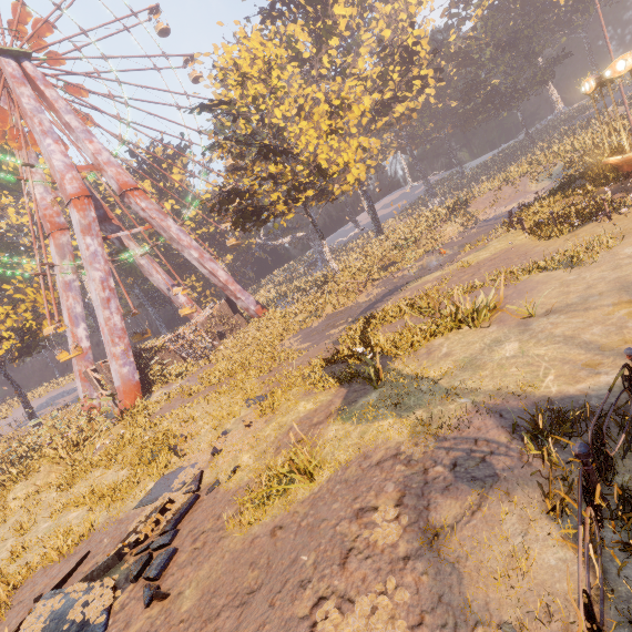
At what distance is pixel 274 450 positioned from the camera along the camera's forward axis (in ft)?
30.0

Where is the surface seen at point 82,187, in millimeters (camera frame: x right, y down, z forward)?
(-17572, -9558, 27216)

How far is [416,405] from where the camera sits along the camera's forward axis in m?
7.55

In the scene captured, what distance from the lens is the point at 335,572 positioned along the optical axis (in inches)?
178

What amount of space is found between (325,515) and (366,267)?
2629 centimetres

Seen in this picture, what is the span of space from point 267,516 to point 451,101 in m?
68.6

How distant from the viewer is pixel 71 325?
29.7 meters

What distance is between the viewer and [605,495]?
3.76 meters

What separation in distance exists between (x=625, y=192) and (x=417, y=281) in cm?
984

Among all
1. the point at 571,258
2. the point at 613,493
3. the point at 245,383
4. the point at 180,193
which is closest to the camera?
the point at 613,493

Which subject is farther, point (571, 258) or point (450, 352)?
point (571, 258)

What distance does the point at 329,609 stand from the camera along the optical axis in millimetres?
4052

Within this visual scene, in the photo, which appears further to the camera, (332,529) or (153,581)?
(153,581)

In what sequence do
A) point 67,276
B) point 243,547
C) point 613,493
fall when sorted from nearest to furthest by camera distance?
point 613,493 → point 243,547 → point 67,276

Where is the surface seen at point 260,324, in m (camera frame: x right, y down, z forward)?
(-5.13, 0.85, 32.51)

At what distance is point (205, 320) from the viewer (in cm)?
3351

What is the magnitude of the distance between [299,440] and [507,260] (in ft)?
38.3

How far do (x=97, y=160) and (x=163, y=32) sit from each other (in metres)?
24.1

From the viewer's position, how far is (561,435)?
186 inches

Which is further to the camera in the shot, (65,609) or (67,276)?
(67,276)

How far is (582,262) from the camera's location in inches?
419

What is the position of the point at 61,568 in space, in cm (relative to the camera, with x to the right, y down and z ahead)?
(-652, 649, 884)

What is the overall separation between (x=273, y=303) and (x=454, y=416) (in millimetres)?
38420
